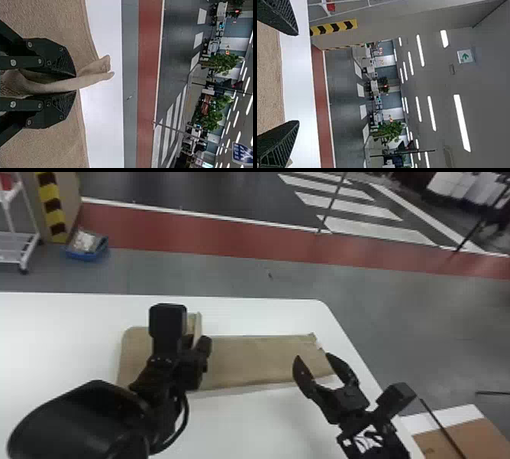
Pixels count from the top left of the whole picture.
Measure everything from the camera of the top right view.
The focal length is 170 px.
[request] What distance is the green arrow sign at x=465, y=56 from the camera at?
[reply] 287.5 cm
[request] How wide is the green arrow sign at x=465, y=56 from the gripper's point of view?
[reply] 23.3 cm
